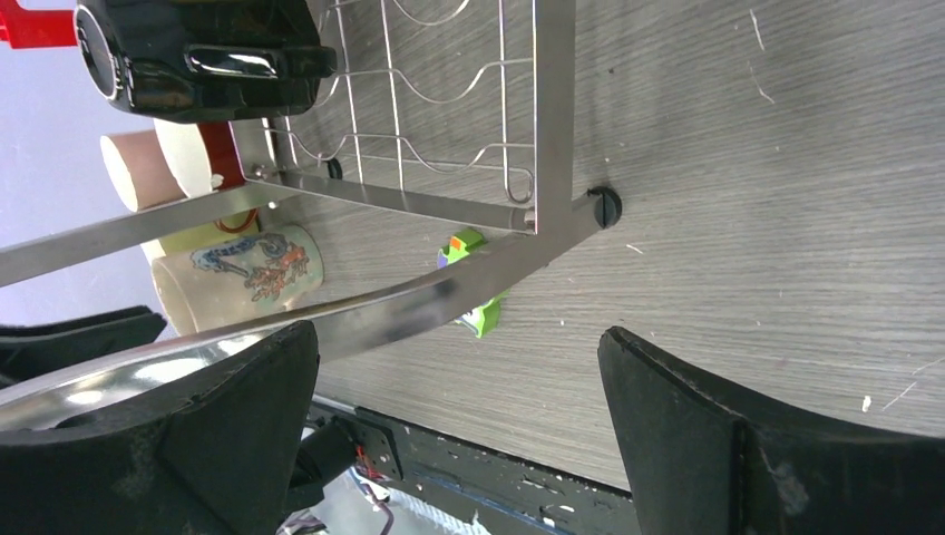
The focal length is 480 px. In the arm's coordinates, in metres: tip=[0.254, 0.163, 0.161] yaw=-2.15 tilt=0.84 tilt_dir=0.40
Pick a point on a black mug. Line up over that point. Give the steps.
Black mug: pixel (192, 60)
Going straight down, the gripper lands at: (658, 216)
Gap right in the picture: about -0.206 m
Gap up in the picture: about 0.073 m
Picture right, in the arm's axes = (cos(yaw), sin(yaw)) = (cos(-2.15), sin(-2.15)) = (-0.547, -0.837)
Picture up, in the arm's axes = (-sin(yaw), cos(yaw)) = (0.837, -0.547)
Move = gap right * picture right + gap up * picture up = -0.206 * (-0.547, -0.837) + 0.073 * (0.837, -0.547) = (0.174, 0.132) m
Target = tip + move = (0.254, 0.163) + (0.174, 0.132) = (0.428, 0.295) m
Distance to move = sqrt(0.174^2 + 0.132^2) = 0.218 m
Lined up before the move (within 0.02 m)? 0.218 >= 0.02, so no
